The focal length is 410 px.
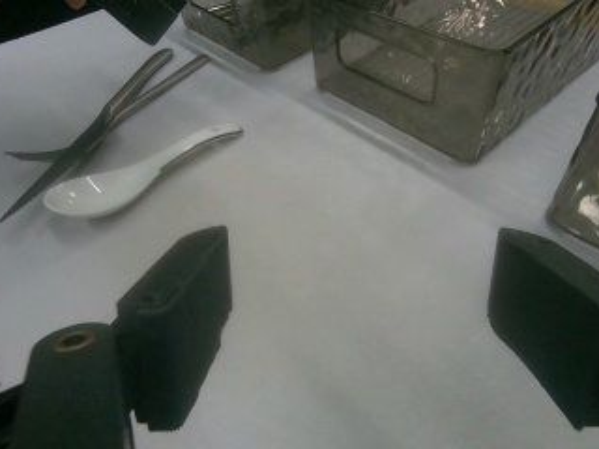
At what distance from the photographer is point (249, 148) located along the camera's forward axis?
293 mm

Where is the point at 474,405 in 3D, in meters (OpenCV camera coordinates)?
(0.074, 0.076, 0.166)

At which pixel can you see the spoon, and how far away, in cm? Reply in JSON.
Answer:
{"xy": [133, 178], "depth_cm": 27.2}

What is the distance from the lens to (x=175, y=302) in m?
0.069

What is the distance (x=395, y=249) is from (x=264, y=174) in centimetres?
10.3

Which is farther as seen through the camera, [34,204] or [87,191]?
[34,204]

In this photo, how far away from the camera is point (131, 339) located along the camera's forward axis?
0.067 meters

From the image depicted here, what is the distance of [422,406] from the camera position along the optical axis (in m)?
0.168

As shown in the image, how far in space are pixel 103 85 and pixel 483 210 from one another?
0.337 m

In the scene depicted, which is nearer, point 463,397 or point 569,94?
point 463,397

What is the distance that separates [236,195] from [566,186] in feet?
0.614

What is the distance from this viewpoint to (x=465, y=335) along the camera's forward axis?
0.608 ft

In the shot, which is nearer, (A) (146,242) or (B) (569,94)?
(A) (146,242)

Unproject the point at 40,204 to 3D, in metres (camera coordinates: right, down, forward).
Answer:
(-0.173, -0.013, 0.280)

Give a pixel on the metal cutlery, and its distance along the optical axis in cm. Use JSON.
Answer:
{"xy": [98, 131], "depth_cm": 31.7}

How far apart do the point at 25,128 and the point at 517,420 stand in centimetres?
39.5

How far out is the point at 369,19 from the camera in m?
0.243

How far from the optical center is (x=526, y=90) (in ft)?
0.800

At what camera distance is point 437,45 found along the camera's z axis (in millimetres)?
217
